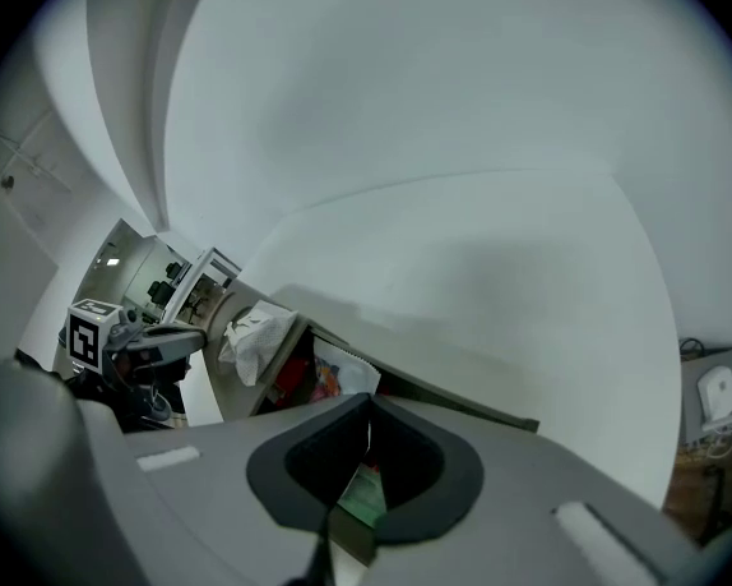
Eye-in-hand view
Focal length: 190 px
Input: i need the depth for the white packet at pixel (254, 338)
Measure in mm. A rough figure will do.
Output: 127 mm
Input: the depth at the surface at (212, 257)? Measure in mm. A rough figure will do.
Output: 1650 mm
